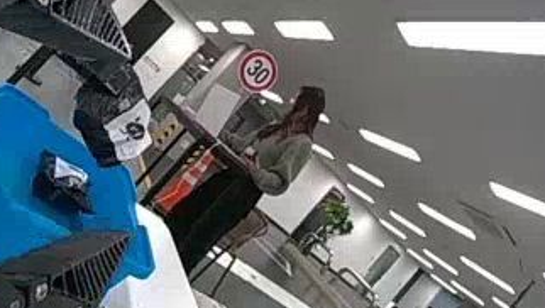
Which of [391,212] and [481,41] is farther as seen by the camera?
[391,212]

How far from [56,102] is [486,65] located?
4.373m

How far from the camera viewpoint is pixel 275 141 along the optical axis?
216.6cm

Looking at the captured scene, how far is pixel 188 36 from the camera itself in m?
7.209

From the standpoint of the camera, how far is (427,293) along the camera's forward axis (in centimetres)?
727.5

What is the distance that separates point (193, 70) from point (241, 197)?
19.575 ft

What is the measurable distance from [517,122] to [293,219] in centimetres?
525.4

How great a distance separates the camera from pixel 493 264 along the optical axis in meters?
6.172

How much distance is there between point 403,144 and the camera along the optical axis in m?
5.014

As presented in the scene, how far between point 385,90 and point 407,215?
3898mm

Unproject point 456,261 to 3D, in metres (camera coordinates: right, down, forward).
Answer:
(3.390, 1.988, 6.971)

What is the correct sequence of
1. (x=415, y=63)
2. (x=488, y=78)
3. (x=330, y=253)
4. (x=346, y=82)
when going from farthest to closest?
(x=330, y=253)
(x=346, y=82)
(x=415, y=63)
(x=488, y=78)

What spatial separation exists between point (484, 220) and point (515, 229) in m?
0.404

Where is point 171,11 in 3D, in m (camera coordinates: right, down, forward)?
(-1.967, -2.793, 6.986)

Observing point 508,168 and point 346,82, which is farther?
point 346,82

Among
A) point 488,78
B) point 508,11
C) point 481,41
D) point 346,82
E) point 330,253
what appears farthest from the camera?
point 330,253

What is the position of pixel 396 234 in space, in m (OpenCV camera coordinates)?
(2.603, 1.686, 7.872)

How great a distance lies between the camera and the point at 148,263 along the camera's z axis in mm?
395

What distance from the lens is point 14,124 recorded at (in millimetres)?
531

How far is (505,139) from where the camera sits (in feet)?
10.998

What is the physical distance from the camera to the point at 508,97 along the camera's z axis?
2893 millimetres

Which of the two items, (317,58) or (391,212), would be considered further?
(391,212)

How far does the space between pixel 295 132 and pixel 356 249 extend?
243.37 inches
